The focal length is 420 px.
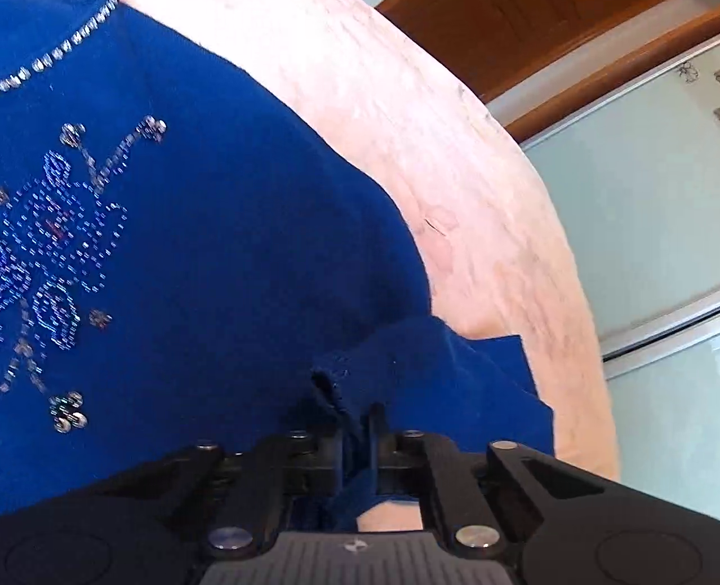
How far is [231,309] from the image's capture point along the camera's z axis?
0.545ft

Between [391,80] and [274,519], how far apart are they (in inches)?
17.51

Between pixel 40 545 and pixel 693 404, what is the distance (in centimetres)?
106.4

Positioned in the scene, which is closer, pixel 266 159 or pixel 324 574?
pixel 324 574

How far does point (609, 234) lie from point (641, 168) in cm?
21.8

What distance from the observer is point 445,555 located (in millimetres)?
55

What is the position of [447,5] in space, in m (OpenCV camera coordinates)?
(0.446, -1.475, 1.777)

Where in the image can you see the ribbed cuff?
(405, 366)

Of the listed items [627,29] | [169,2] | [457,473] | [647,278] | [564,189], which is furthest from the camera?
[627,29]

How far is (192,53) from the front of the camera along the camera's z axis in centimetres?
20.1

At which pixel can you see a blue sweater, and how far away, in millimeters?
[191, 253], 158 millimeters

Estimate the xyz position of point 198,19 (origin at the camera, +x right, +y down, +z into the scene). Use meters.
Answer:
(-0.109, -0.189, 0.231)

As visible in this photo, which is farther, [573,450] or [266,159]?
[573,450]

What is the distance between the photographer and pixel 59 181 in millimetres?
121

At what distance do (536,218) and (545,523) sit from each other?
1.994 ft

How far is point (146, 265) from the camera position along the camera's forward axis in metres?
0.140

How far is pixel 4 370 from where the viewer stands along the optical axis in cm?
8.8

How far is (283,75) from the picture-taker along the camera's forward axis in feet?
0.897

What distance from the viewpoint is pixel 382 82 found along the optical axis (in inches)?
15.52
